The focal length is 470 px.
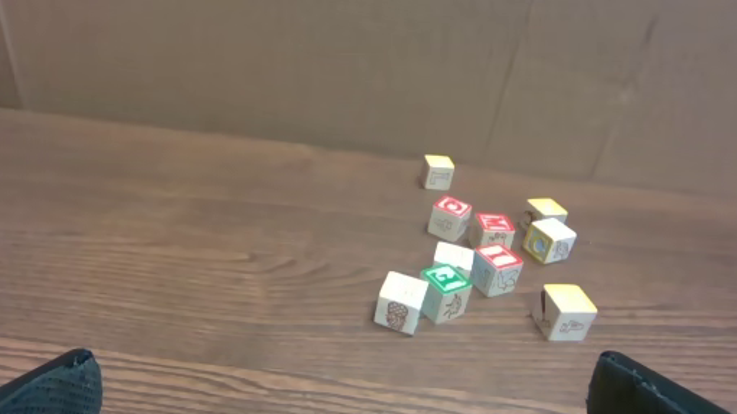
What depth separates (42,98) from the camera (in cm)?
63.1

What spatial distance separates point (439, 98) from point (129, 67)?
0.41 metres

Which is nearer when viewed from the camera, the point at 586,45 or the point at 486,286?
the point at 486,286

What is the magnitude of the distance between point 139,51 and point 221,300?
412 mm

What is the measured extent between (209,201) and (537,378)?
1.083 feet

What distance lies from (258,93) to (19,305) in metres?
0.38

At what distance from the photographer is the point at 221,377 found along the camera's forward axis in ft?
0.93

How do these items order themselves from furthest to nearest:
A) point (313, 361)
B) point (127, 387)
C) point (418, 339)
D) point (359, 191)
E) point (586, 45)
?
1. point (586, 45)
2. point (359, 191)
3. point (418, 339)
4. point (313, 361)
5. point (127, 387)

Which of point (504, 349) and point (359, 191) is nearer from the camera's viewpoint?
point (504, 349)

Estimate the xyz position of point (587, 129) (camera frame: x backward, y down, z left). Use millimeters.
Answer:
(-609, -98, -275)

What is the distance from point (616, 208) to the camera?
57.4 cm

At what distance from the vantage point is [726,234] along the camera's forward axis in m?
0.56

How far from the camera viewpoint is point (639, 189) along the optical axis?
0.64 metres

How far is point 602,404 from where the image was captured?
8.7 centimetres

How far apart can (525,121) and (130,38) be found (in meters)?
0.52

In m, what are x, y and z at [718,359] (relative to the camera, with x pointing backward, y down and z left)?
(-0.368, 0.116, -0.265)

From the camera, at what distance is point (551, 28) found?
1.808ft

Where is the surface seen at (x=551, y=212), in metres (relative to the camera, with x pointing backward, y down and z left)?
(-0.475, 0.006, -0.180)

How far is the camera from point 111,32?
579 mm

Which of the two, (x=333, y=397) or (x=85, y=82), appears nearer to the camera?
(x=333, y=397)

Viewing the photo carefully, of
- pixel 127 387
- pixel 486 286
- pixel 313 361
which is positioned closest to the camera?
pixel 127 387

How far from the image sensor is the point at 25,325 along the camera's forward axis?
0.29 meters

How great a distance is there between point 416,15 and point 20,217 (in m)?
0.46
